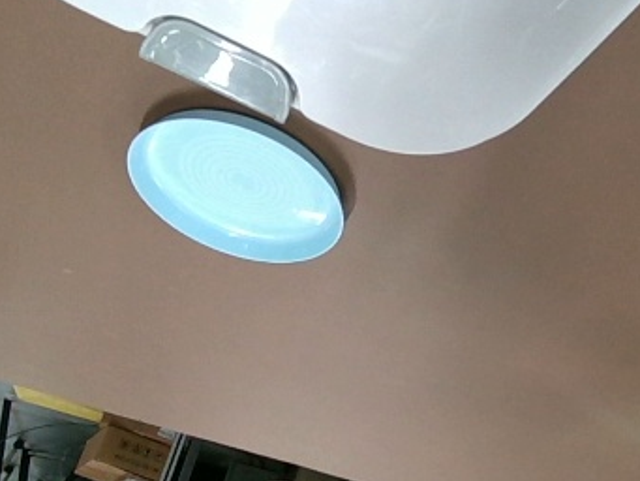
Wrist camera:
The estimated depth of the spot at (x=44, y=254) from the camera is 86.1 cm.
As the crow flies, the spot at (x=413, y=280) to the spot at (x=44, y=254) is 42.9 cm.
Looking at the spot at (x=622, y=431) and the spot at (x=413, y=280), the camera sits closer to the spot at (x=413, y=280).
